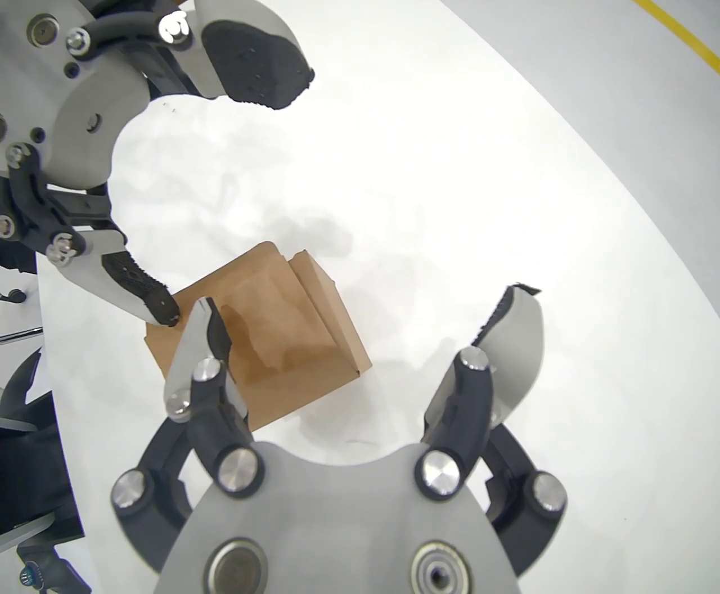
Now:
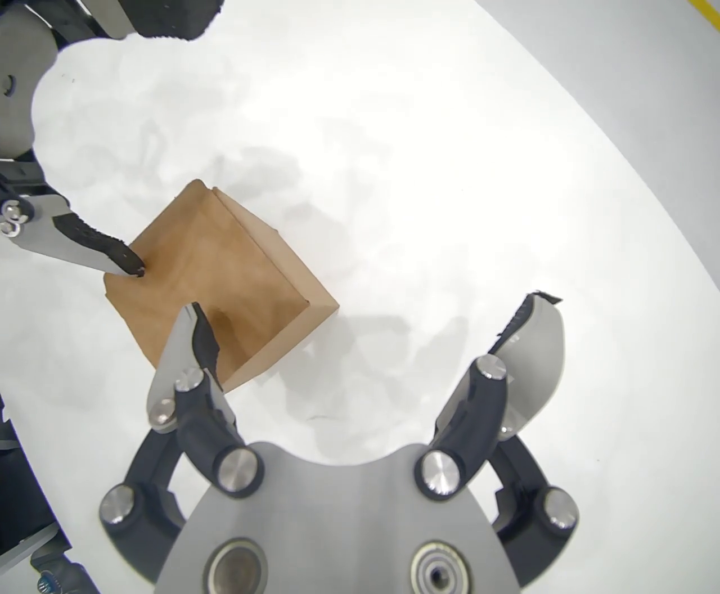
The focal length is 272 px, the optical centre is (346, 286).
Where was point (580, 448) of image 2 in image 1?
[609, 507]
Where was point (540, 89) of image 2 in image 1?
[588, 167]
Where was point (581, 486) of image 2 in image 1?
[606, 545]
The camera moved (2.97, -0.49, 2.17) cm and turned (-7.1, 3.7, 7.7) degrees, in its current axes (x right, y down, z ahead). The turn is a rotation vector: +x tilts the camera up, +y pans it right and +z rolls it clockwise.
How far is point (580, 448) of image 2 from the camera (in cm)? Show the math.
Same point in image 1: (609, 507)
Lens distortion: too large to triangulate
Depth by eye ≈ 17.5 cm
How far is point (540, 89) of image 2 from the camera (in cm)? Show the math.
Same point in image 1: (588, 167)
Lens distortion: too large to triangulate
Depth by eye ≈ 19.6 cm
